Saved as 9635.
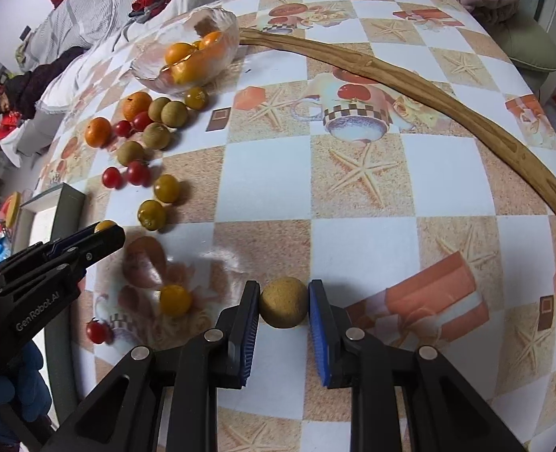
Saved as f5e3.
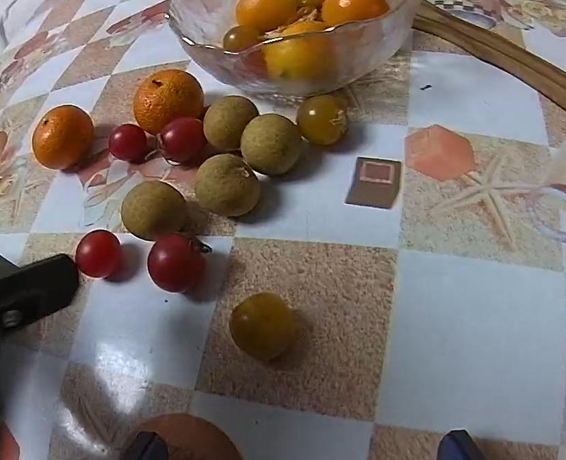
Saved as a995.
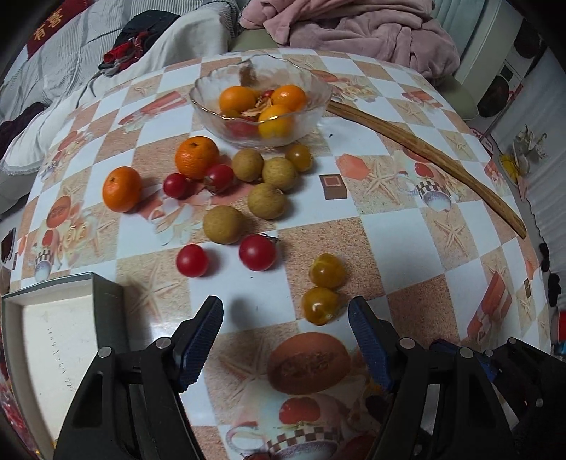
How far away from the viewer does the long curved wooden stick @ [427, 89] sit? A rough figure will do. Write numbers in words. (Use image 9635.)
Fifteen centimetres
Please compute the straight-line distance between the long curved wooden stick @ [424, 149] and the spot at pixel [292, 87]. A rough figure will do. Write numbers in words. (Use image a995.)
Sixteen centimetres
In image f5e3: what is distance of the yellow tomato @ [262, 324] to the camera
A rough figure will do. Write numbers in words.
Thirteen centimetres
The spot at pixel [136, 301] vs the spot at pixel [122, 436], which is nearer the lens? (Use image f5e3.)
The spot at pixel [122, 436]
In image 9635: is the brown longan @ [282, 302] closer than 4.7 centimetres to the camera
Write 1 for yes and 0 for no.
0
